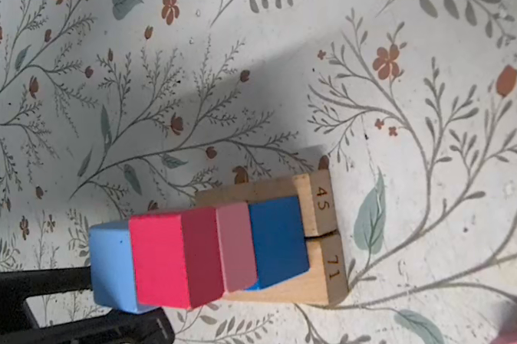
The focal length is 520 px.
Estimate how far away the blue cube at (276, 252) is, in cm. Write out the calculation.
Real size ≈ 3.0 cm
Endpoints: (268, 200), (281, 281)
Size in pixels = sqrt((281 - 268)^2 + (281 - 200)^2) = 82 px
Depth = focal length * real size / size in pixels = 520 * 3.0 / 82 = 19.0 cm
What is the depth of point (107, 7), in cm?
32.6
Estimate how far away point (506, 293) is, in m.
0.179
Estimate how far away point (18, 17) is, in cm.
40.1
